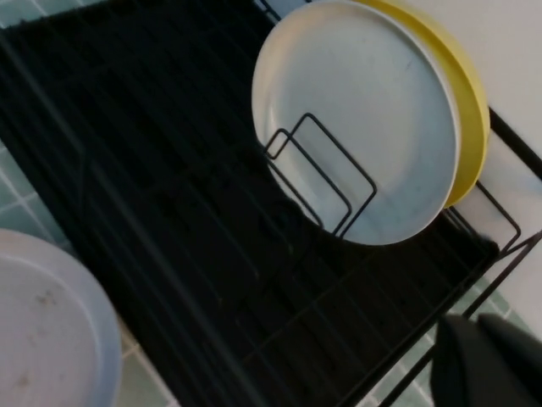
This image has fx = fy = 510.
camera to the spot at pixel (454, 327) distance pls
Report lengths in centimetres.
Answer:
roughly 10.5 centimetres
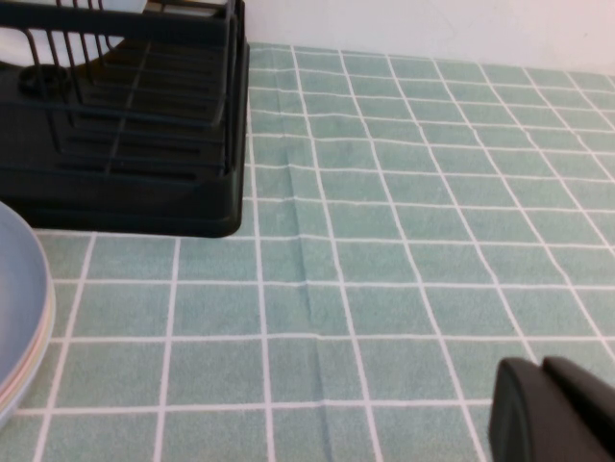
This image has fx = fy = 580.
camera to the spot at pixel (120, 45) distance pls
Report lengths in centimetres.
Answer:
roughly 52.7 centimetres
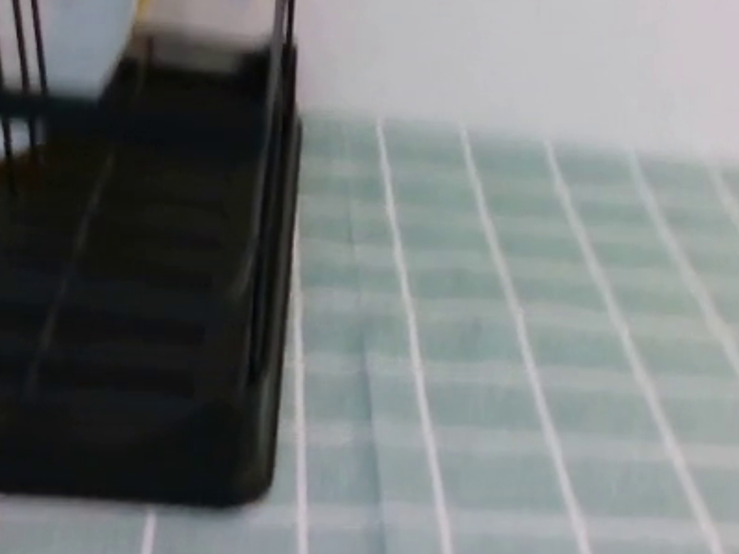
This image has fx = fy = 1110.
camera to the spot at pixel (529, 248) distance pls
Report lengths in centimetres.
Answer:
roughly 56.2 centimetres
